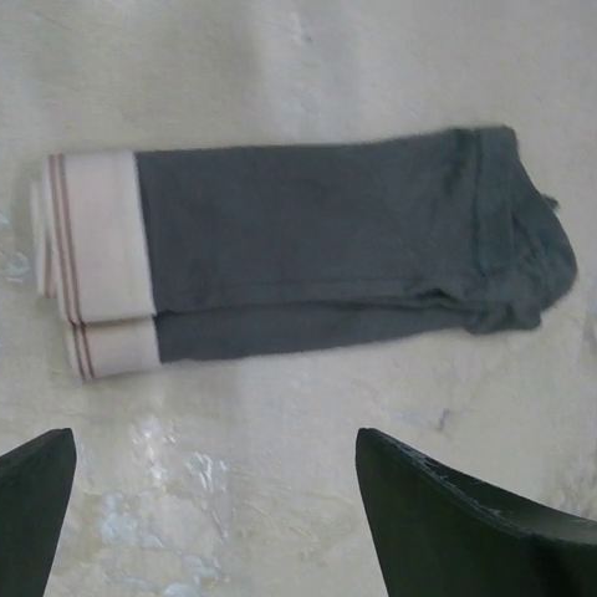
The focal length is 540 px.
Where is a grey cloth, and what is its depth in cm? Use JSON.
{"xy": [330, 245], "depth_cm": 23.9}
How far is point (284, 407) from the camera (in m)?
0.255
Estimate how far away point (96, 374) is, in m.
0.218
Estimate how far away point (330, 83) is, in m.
0.253
